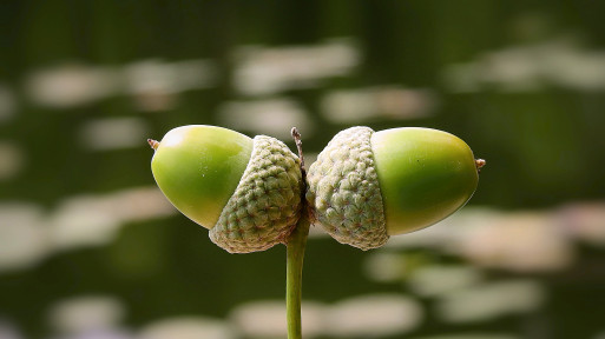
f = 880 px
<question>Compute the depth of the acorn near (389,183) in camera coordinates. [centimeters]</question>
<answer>13.6</answer>
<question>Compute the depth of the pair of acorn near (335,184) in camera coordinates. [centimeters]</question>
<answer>13.6</answer>
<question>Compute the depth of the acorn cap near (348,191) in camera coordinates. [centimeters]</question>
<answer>13.5</answer>
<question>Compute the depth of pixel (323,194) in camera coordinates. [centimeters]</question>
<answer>13.6</answer>
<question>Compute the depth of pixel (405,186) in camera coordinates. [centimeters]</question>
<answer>13.5</answer>
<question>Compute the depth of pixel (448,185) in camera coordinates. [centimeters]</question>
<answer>13.6</answer>
